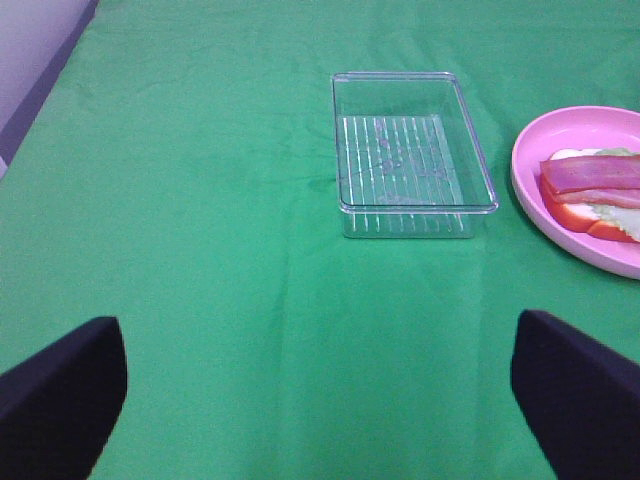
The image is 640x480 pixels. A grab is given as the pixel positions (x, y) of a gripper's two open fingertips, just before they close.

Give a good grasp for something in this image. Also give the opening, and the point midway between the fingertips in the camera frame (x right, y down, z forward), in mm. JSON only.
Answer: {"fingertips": [[438, 148], [486, 149]], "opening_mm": 48, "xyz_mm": [146, -70, 500]}

